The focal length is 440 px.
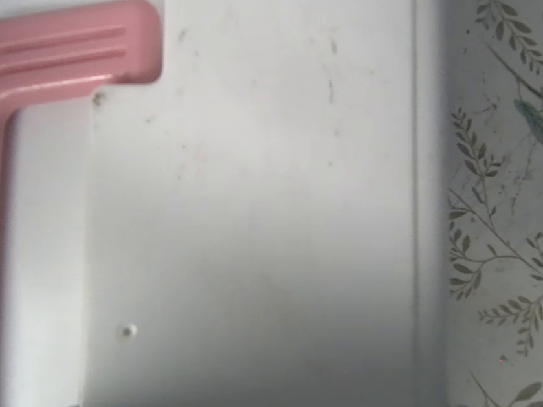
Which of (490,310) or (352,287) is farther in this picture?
(490,310)

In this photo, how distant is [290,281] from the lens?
8.1cm

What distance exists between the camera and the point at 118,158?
8.4 centimetres

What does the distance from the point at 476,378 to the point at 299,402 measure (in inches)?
6.34

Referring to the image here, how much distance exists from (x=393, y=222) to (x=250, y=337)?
0.109 ft

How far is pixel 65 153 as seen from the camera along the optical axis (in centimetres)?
9.6

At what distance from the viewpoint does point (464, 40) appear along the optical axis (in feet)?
0.70

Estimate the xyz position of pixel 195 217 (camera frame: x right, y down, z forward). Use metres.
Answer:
(-0.015, 0.002, 0.083)

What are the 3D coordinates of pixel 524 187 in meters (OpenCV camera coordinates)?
(0.122, -0.007, 0.210)

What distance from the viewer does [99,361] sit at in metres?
0.08

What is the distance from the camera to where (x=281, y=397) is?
81 mm

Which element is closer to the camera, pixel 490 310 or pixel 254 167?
pixel 254 167

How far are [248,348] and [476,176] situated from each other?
17.0cm

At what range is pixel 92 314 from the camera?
84 millimetres

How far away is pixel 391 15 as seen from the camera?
8.1cm

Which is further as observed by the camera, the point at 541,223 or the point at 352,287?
the point at 541,223

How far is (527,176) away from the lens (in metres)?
0.21

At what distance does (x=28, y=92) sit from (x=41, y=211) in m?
0.02

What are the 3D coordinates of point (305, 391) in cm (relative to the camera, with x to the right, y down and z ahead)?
(0.6, 3.2, 8.1)

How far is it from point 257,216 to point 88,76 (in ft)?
0.15
